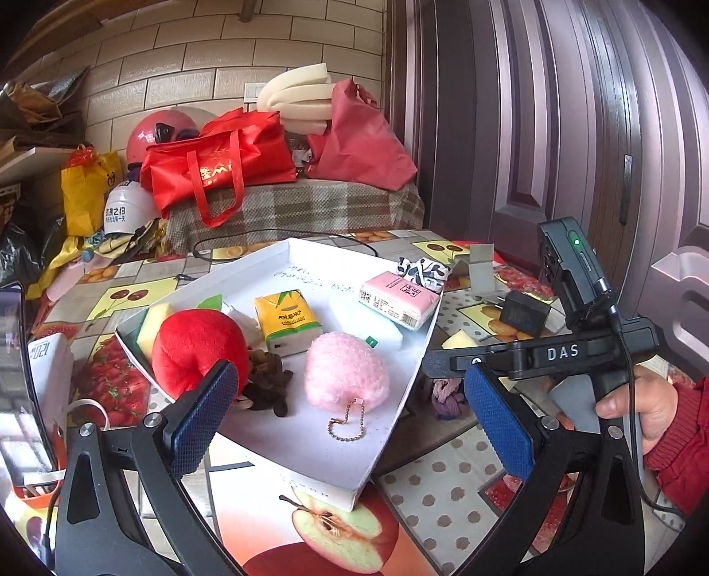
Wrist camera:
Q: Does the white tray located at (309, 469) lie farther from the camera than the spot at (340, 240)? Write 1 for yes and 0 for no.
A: 0
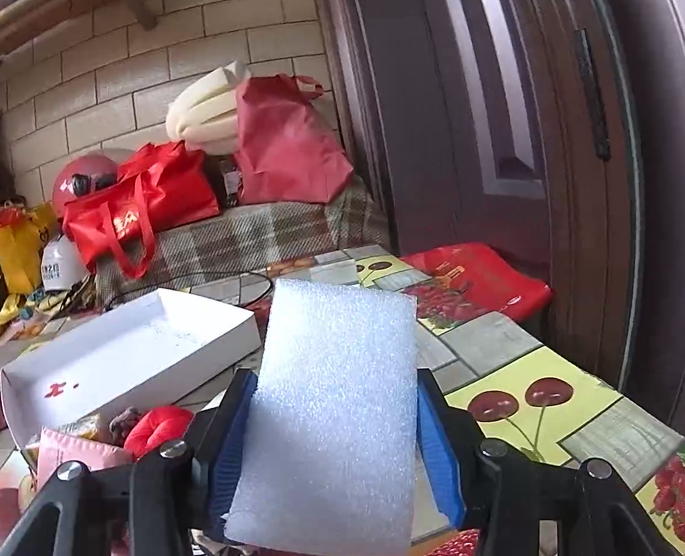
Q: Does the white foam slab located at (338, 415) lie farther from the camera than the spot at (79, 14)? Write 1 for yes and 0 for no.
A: 0
